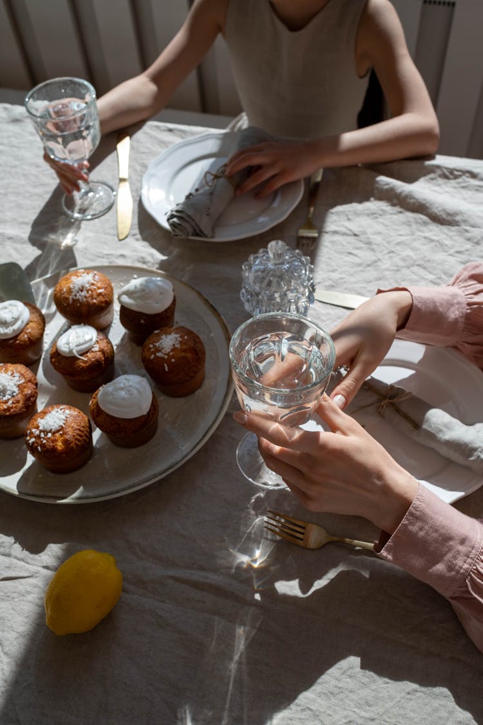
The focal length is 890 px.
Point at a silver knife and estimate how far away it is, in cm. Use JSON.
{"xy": [123, 189], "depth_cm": 133.5}
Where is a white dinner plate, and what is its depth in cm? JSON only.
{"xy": [192, 173], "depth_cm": 134.9}
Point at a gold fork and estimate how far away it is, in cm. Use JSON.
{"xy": [306, 532], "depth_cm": 95.4}
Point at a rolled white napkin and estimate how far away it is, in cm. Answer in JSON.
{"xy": [211, 194], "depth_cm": 124.9}
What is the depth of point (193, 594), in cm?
93.3
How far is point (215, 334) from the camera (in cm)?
113.1
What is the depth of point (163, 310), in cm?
110.6
